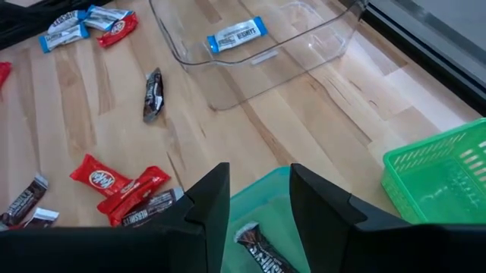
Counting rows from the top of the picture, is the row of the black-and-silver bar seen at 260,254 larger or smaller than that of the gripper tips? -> larger
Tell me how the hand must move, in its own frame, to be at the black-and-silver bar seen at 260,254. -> right: 0.3 in; down: 5.6 in; forward: 3.6 in
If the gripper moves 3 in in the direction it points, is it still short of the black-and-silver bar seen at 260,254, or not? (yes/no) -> yes
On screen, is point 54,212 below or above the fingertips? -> below
